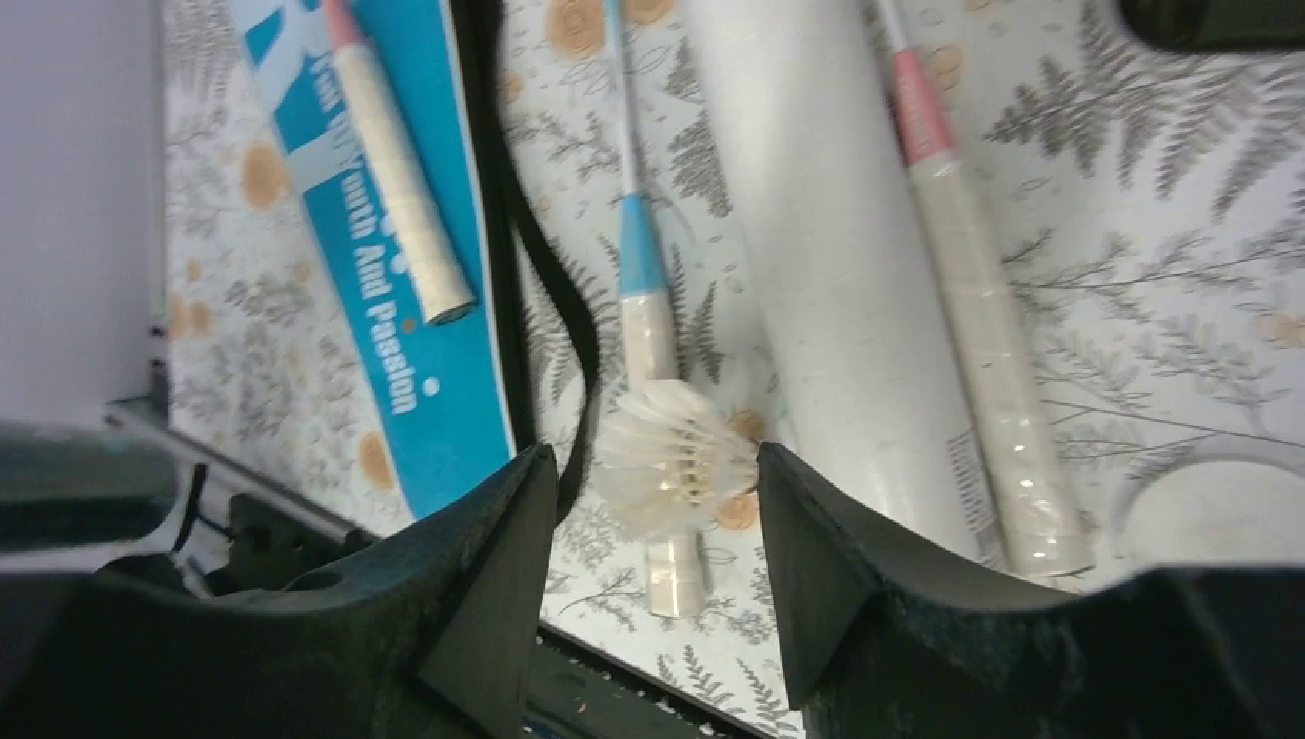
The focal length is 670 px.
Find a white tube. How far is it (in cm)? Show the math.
Position in the image: (780, 50)
Edges: (762, 305), (929, 260)
Size in pixels = √((929 − 762)² + (305 − 260)²) = 173 px
True size ≈ 6.1 cm
Depth = focal length × true size ÷ size in pixels = 670 × 6.1 ÷ 173 = 23.6 cm
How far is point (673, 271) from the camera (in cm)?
33.0
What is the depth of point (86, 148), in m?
0.562
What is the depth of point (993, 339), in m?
0.247
